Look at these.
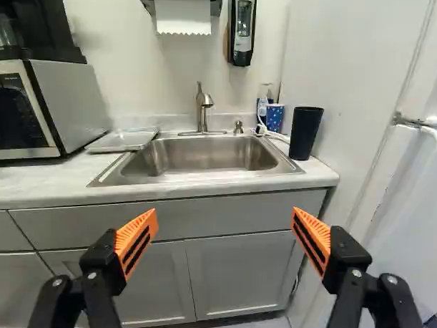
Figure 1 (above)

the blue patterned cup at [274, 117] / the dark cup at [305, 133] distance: 32 cm
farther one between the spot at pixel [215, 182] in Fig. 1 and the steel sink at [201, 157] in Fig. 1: The steel sink at [201, 157] in Fig. 1
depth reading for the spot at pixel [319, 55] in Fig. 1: 59 cm
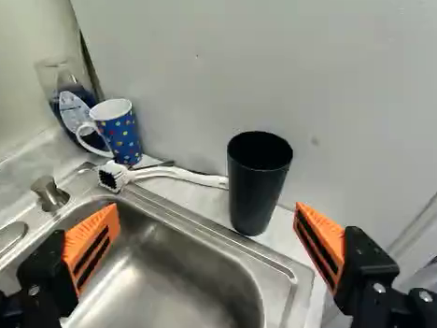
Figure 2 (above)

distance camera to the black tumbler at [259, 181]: 29 cm
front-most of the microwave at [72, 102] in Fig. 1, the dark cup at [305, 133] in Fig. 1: The dark cup
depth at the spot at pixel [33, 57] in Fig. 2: 42 cm
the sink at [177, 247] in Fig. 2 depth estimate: 45 cm
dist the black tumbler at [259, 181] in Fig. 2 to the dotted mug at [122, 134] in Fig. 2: 32 cm
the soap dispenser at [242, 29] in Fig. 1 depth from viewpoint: 77 cm
